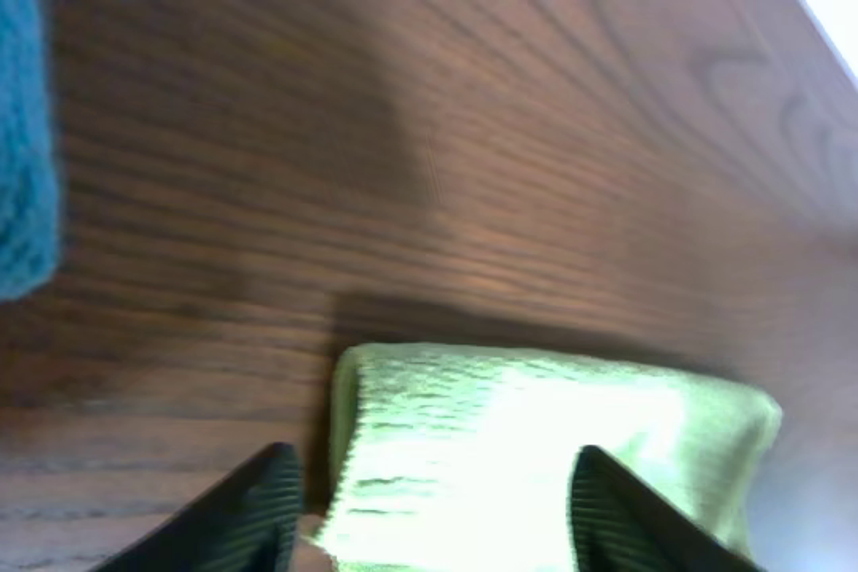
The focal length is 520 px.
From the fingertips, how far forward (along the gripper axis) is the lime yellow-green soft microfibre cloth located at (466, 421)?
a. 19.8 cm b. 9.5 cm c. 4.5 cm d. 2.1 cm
c. 4.5 cm
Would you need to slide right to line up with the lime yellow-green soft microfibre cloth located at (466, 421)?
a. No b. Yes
b. Yes
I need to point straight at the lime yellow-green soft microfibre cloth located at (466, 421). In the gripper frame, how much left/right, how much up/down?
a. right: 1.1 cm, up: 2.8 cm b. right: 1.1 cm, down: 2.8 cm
b. right: 1.1 cm, down: 2.8 cm
